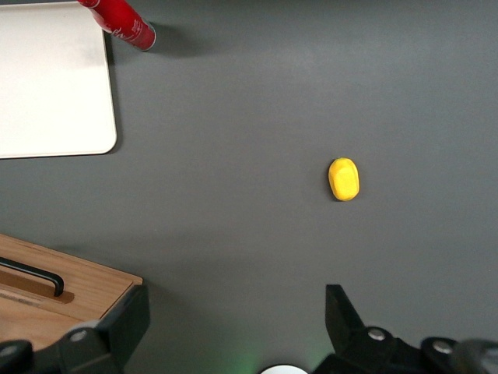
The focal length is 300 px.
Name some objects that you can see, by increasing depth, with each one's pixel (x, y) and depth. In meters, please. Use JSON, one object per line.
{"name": "red spray can", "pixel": [117, 18], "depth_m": 0.410}
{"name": "wooden drawer box", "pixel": [29, 309], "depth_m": 0.459}
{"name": "yellow computer mouse", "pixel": [343, 174], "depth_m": 0.545}
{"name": "white tray", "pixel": [56, 97], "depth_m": 0.556}

